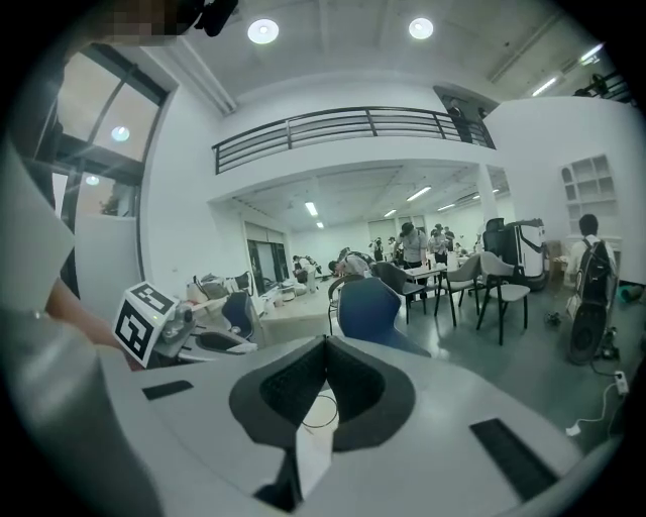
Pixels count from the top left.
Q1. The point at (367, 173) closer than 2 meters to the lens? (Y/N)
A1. N

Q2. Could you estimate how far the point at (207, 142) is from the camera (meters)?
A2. 2.49

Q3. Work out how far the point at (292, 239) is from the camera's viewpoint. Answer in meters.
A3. 6.32

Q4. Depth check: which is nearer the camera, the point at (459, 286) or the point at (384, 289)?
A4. point at (384, 289)

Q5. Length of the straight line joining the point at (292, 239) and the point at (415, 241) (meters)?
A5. 4.80

